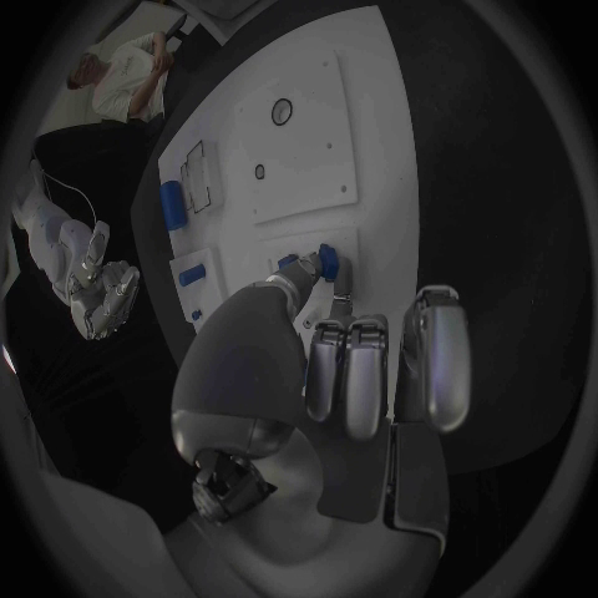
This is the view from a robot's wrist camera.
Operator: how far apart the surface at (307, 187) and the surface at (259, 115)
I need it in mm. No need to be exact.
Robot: Roughly 81mm in a straight line.
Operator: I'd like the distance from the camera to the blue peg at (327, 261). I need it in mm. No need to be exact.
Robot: Close to 133mm.
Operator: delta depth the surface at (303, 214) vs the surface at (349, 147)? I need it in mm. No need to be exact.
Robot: 41mm farther.
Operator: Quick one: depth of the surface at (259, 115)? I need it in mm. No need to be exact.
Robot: 122mm.
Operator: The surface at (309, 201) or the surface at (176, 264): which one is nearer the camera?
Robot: The surface at (309, 201), I think.
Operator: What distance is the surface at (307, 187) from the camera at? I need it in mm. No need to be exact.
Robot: I'd say 130mm.
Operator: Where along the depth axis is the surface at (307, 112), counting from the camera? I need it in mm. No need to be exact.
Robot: Roughly 108mm from the viewpoint.
